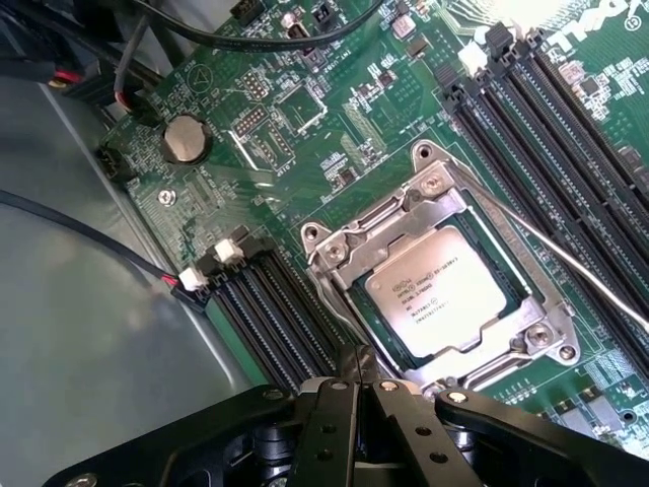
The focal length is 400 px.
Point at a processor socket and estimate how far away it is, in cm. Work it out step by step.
Pixel: (436, 284)
Edge pixels: (406, 248), (470, 345)
Apparent size = sqrt((470 - 406)^2 + (345 - 248)^2) = 116 px
Actual size: about 4.4 cm
Depth = focal length * actual size / apparent size = 400 * 4.4 / 116 = 15.2 cm
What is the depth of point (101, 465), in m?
0.074
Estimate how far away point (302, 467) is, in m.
0.072
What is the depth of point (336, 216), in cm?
16.6
